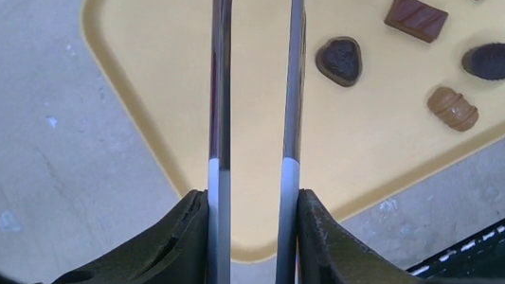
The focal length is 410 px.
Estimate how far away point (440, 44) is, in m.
0.276
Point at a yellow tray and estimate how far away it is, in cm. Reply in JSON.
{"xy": [377, 142], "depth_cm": 28.8}
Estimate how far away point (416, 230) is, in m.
0.301
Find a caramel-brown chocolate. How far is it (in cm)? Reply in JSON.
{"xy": [452, 109], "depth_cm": 26.9}
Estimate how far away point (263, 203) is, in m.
0.295
